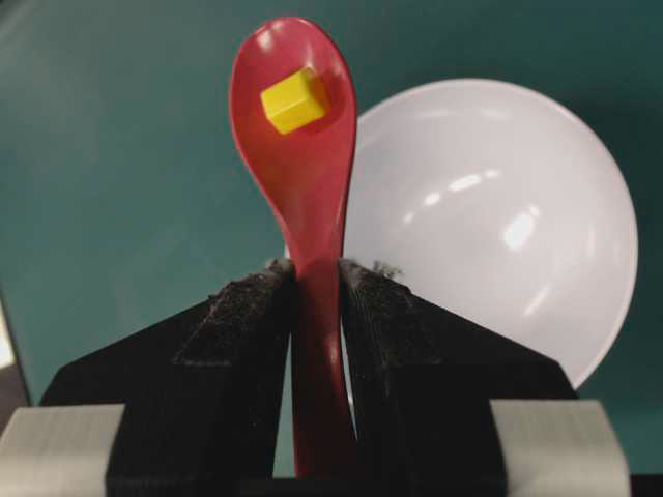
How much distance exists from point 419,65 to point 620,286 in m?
0.183

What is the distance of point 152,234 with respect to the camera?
452 mm

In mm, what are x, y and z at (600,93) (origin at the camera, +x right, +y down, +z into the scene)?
(133, -80, 328)

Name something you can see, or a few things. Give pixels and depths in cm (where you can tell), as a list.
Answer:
- yellow hexagonal prism block (294, 100)
- bowl (497, 216): 32.4 cm
- spoon (300, 176): 17.3 cm

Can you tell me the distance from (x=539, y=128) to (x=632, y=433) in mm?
141

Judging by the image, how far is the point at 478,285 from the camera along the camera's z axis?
32.6 centimetres

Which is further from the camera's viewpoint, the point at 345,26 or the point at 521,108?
the point at 345,26

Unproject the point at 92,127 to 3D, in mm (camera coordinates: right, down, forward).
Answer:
(-175, -98, 503)

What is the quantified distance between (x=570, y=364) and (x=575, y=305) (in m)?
0.032

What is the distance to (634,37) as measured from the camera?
0.326 m

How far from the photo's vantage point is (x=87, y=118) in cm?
50.9

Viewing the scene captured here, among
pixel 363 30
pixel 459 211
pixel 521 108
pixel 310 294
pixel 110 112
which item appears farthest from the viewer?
pixel 110 112

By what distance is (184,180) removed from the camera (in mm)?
448

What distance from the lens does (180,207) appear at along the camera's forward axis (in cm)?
44.5

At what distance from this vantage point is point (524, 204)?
31.6cm

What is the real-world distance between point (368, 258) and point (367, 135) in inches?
2.50

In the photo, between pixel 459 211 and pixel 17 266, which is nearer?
pixel 459 211

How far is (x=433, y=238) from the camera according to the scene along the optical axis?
1.114 feet
